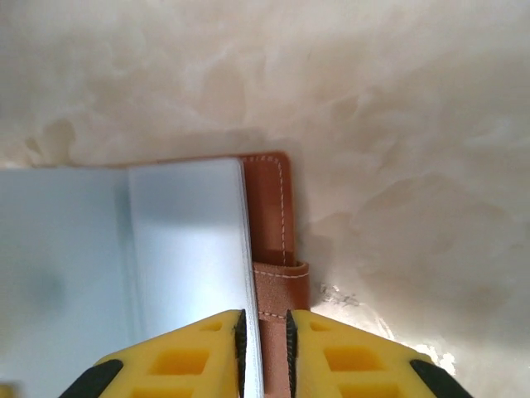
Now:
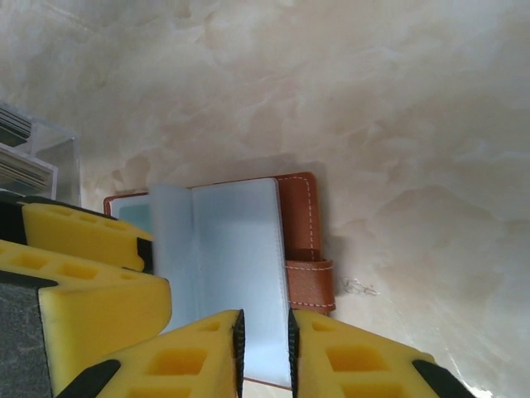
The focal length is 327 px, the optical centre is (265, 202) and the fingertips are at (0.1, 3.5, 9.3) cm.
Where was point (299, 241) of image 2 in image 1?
[267, 240]
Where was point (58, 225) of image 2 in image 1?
out of view
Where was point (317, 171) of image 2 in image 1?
[291, 150]
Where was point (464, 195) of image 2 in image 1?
[474, 188]
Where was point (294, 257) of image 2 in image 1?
[262, 259]
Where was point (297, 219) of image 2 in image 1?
[266, 212]
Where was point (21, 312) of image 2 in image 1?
out of view
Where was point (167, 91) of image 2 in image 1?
[93, 35]
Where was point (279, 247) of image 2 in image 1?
[245, 246]
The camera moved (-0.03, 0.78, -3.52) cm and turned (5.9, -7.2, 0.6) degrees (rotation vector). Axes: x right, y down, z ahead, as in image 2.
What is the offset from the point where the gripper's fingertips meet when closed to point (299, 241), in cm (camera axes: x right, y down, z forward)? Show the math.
Same point in image 1: (267, 240)
Lens distortion: small
With the camera's turn undone = (267, 240) rotated by (-5.9, 7.2, -0.6) degrees = (309, 275)
Shift in y = 275 - 241 = 34 px
Pixels from centre = 275 - 202 = 73 px
Depth = (focal length * move down - pixels from centre * move ahead) / shift = (327 * 0.78 - 73 * (-3.52)) / 34 = (255.06 - (-256.96)) / 34 = 512.02 / 34 = 15.1 cm
Right of the camera = (x - centre x) * depth / focal length = (299 - 265) * 15.1 / 327 = 1.6 cm
Down from the camera = (y - centre y) * depth / focal length = (241 - 202) * 15.1 / 327 = 1.8 cm
Offset = (right, down, depth) - fingertips = (1.6, 1.8, 15.1) - (0.1, 3.5, 9.3) = (1.5, -1.7, 5.8) cm
Would the fingertips close on that exact spot? no
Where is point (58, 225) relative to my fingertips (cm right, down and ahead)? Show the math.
Same point in image 1: out of view, so can't triangulate
Depth ≈ 13.1 cm
Right of the camera = (x - centre x) * depth / focal length = (58 - 265) * 13.1 / 327 = -8.3 cm
Down from the camera = (y - centre y) * depth / focal length = (225 - 202) * 13.1 / 327 = 0.9 cm
Offset = (right, down, depth) - fingertips = (-8.3, 0.9, 13.1) - (0.1, 3.5, 9.3) = (-8.4, -2.6, 3.8) cm
Would the fingertips close on that exact spot? no
